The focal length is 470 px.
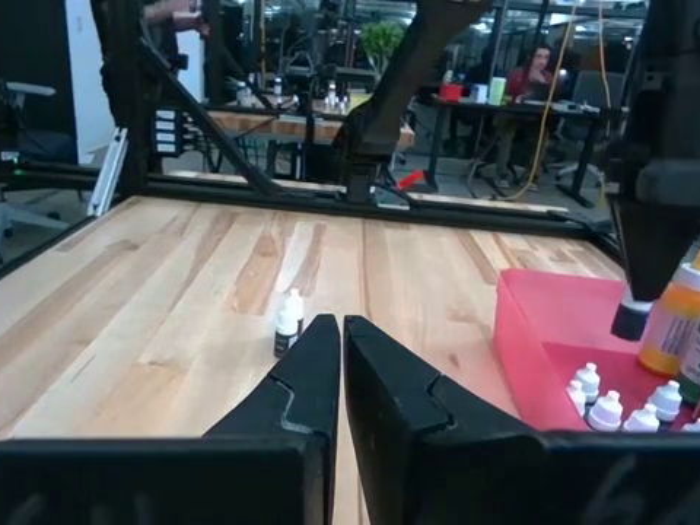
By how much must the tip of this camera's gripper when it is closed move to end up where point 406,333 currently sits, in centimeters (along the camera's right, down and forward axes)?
(5.1, 4.8, 34.2)

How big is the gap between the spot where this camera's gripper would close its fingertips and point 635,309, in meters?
0.297

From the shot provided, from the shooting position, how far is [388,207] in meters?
0.760

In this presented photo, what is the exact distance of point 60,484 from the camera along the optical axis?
0.032 meters

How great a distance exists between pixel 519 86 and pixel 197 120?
330.3 cm

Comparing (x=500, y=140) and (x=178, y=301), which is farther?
(x=500, y=140)

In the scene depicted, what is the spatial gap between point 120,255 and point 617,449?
57.3cm

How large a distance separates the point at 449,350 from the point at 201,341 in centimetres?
21.8

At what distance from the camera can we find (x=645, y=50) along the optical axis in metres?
0.302

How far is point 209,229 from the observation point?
63.9 cm

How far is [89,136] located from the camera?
108.16 inches

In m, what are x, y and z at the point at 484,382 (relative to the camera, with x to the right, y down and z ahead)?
(0.108, 0.097, 0.394)

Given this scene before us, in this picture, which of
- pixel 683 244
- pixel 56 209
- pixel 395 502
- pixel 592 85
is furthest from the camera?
pixel 592 85

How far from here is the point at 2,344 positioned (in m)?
0.353

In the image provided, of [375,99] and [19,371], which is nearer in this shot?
[19,371]

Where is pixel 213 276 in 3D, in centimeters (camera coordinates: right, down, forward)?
(-15.0, 1.5, 50.9)

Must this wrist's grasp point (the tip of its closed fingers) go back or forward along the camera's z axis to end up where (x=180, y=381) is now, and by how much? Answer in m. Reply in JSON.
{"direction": "forward", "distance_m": 0.236}

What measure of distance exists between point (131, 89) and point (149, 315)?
0.420m

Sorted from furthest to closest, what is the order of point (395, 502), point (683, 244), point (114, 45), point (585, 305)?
point (114, 45) → point (585, 305) → point (683, 244) → point (395, 502)

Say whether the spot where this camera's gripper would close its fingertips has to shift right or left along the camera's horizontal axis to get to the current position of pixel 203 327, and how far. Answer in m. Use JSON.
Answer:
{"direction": "left", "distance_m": 0.132}

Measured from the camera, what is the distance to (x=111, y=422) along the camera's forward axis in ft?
0.982

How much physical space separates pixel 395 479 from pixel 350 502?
0.227 m

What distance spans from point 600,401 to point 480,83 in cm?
358.0

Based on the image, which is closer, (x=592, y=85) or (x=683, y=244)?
(x=683, y=244)

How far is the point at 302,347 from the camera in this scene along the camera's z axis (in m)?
0.086

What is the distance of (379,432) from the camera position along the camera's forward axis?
78mm

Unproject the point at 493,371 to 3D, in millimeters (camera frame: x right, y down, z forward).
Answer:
(119, 91, 411)
